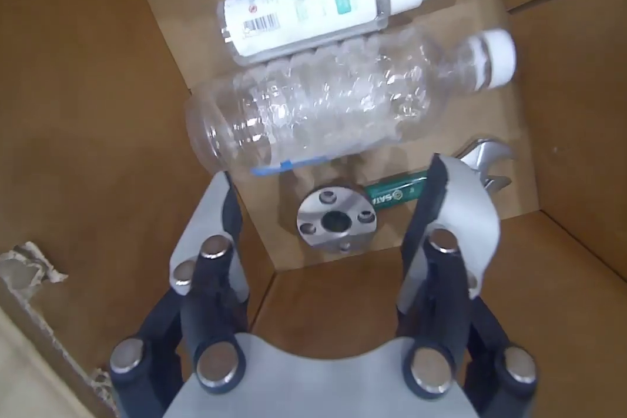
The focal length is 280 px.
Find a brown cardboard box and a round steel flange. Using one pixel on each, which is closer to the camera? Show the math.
Brown cardboard box: pixel (54, 79), depth ~ 12.1 cm
Round steel flange: pixel (335, 221), depth ~ 19.9 cm
Depths: 12.1 < 19.9
Closer to the camera: brown cardboard box
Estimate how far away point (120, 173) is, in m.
0.142
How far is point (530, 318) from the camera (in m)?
0.136
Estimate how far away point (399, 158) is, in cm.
20.9
